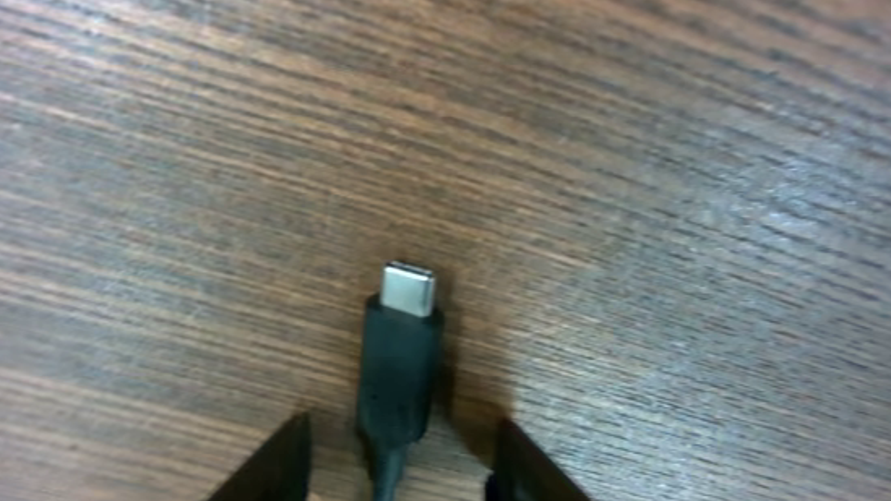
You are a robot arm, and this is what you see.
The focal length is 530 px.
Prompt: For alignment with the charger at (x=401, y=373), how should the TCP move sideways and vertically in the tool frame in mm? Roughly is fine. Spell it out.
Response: Zero millimetres to the right and twenty millimetres up.

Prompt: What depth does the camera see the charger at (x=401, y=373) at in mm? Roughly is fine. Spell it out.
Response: Eighty-two millimetres.

